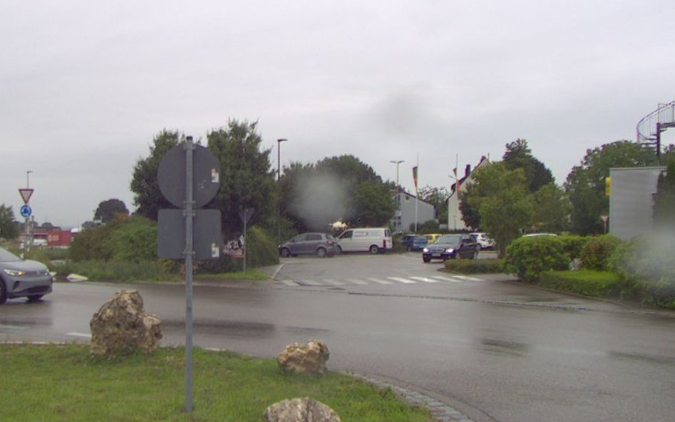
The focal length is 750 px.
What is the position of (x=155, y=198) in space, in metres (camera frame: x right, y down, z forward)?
(-8.93, -0.61, 35.97)

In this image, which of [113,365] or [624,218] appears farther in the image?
[624,218]

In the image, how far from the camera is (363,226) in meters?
59.3

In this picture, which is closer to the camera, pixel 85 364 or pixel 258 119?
pixel 85 364

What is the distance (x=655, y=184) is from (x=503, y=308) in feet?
58.0

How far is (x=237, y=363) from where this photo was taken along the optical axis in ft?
30.7

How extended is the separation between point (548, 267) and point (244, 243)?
11.8 meters

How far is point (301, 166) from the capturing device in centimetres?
5899

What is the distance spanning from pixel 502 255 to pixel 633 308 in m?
12.7

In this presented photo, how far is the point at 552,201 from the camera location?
53.2m

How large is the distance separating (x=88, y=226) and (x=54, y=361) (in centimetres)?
3174

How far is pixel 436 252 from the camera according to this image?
3964cm

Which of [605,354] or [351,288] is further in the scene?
[351,288]

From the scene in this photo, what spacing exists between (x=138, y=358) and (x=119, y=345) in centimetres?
44

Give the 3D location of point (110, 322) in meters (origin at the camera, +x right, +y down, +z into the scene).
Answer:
(-3.14, 1.50, 10.06)

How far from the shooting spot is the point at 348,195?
6547 centimetres

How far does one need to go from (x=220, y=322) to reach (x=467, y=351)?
197 inches

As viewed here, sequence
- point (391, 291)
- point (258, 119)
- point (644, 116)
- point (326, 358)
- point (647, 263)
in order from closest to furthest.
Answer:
point (326, 358), point (647, 263), point (391, 291), point (258, 119), point (644, 116)

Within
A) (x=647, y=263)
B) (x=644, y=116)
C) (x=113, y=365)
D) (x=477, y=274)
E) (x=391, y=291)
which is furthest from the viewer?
(x=644, y=116)

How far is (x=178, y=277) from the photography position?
27.9 meters

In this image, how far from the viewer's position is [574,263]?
26.8 m

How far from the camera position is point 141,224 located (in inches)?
1366

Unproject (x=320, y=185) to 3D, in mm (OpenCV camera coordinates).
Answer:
(-1492, -1860, 58404)
